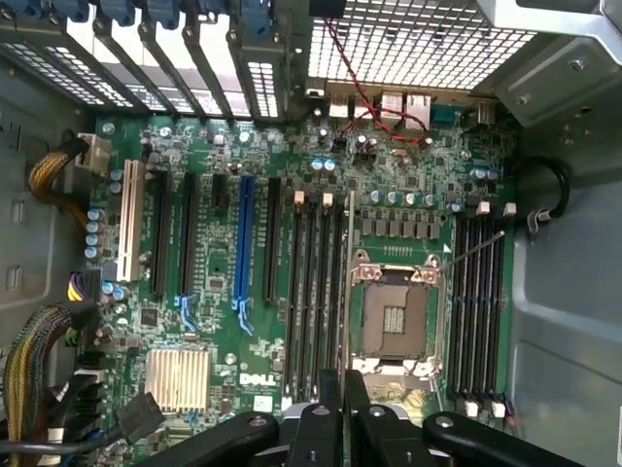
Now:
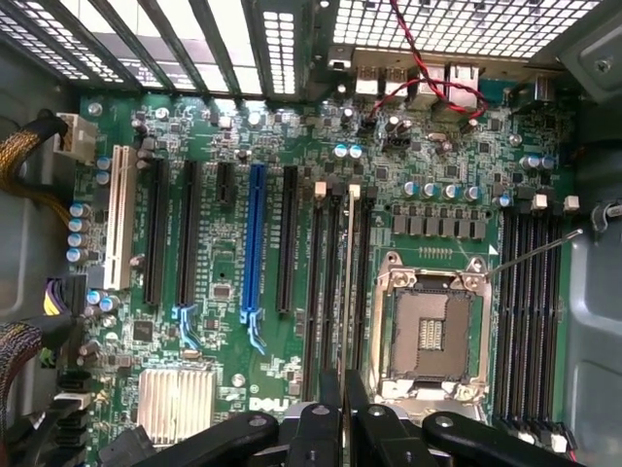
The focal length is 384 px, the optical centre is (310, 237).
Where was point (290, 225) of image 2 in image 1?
[274, 227]
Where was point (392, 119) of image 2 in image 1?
[360, 138]
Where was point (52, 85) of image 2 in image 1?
[73, 108]
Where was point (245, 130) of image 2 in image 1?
[236, 147]
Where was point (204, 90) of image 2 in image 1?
[201, 113]
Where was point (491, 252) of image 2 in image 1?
[445, 250]
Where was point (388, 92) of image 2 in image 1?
[356, 116]
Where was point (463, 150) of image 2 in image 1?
[421, 163]
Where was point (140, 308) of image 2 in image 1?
[147, 298]
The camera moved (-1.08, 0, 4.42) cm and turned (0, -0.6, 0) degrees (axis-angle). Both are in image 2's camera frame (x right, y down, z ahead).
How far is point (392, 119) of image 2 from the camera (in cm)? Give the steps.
Same point in image 1: (360, 138)
Lens distortion: small
Corrected for the turn = (360, 138) rotated by (0, 0.6, 0) degrees = (364, 138)
Shift in x = 364 − 392 = -28 px
Pixels from centre = 364 − 310 = 54 px
Depth = (focal length × move right − pixels from centre × move ahead) / shift = (384 × (-1.08) − 54 × 4.42) / (-28) = (-414.72 − 238.68) / (-28) = -653.4 / (-28) = 23.3 cm
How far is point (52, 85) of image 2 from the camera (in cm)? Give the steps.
Same point in image 1: (73, 108)
Lens distortion: small
Corrected for the turn = (73, 108) rotated by (0, 0.6, 0) degrees = (79, 109)
Shift in x = 79 − 52 = 27 px
Pixels from centre = 79 − 310 = -231 px
Depth = (focal length × move right − pixels from centre × move ahead) / shift = (384 × (-1.08) − (-231) × 4.42) / 27 = (-414.72 − (-1021.02)) / 27 = 606.3 / 27 = 22.5 cm
